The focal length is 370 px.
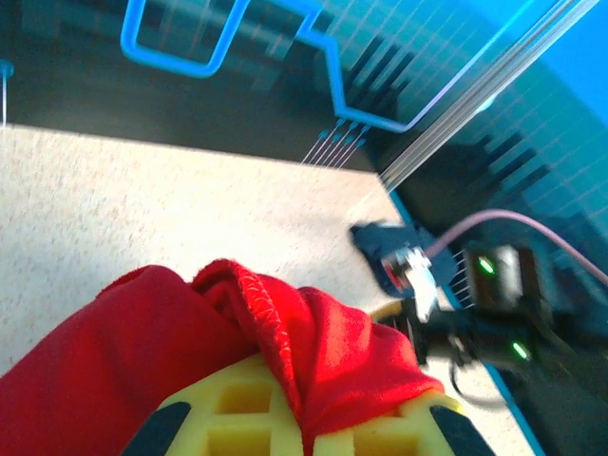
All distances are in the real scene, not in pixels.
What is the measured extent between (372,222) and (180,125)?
1.344 ft

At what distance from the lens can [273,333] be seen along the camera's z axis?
0.074 metres

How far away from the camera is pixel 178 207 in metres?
0.555

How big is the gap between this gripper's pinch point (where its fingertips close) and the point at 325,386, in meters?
0.025

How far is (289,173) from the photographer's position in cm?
75.1

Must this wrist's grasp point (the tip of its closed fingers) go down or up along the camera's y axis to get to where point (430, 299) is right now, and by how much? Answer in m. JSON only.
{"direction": "down", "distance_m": 0.049}

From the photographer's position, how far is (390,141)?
846 mm

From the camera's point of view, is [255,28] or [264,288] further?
[255,28]

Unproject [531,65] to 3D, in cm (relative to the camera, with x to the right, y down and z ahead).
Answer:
(44.3, -31.6, 71.2)

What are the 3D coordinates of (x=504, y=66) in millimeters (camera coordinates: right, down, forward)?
(399, -321, 727)

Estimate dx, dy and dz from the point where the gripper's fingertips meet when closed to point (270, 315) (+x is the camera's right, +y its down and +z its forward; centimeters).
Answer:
(-0.8, -1.6, -1.5)

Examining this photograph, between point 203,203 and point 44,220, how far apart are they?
0.214 meters

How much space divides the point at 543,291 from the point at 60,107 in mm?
605

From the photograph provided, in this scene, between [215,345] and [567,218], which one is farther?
[567,218]

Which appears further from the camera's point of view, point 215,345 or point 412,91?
point 412,91

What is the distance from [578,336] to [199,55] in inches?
20.99

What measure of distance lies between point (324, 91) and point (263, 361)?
0.624 m

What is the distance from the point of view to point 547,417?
2.255 feet

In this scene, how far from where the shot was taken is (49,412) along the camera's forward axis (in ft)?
0.324

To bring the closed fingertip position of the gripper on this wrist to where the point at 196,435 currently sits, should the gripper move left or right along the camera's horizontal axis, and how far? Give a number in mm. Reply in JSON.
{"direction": "left", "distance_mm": 17}

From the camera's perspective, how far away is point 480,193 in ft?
2.594

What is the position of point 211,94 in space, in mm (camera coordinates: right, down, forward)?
(-141, -203, 562)

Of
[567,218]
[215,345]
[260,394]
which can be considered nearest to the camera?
[260,394]

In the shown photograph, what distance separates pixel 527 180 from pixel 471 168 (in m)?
0.118

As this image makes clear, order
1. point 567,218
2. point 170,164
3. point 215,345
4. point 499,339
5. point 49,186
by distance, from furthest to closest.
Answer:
point 567,218, point 170,164, point 49,186, point 499,339, point 215,345

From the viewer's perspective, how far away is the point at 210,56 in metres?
0.510

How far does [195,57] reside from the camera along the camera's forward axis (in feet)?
1.646
